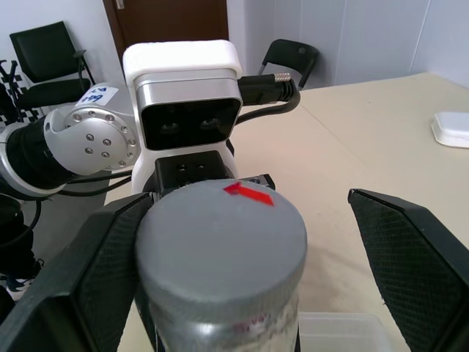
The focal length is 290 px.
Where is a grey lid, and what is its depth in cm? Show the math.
Pixel: (222, 256)
Opposite edges: (137, 251), (306, 251)
Apparent span = 306 - 137 = 169 px
True span ~ 4.5 cm
Depth = focal length * true span / apparent span = 290 * 4.5 / 169 = 7.7 cm
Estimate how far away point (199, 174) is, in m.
0.145
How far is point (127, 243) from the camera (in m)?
0.076
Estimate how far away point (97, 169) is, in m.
0.217
